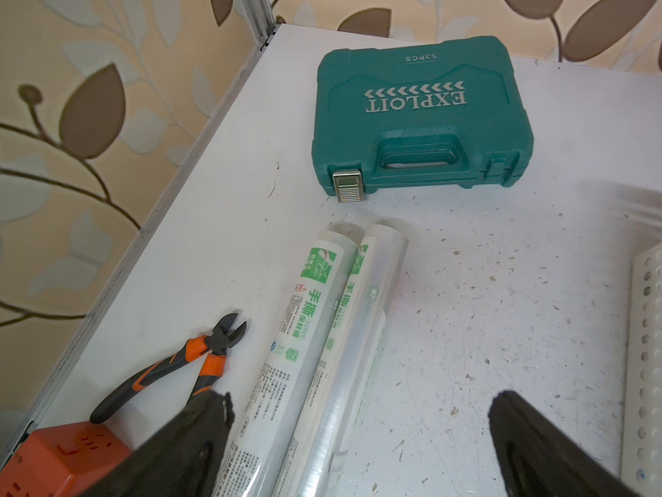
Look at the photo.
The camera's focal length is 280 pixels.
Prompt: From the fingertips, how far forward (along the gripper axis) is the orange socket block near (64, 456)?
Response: Roughly 7 centimeters.

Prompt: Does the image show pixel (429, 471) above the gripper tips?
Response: No.

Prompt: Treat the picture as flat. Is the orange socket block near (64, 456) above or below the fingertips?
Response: In the picture, the orange socket block near (64, 456) is below the fingertips.

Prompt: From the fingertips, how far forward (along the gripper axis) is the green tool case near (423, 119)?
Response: Roughly 28 centimeters.

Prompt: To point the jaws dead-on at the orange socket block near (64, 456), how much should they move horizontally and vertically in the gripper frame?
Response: Shift 24 centimeters left and 15 centimeters down.

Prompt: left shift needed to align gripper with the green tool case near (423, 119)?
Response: No

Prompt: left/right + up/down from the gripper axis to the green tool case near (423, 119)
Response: Move the gripper 7 centimeters right and 7 centimeters up.

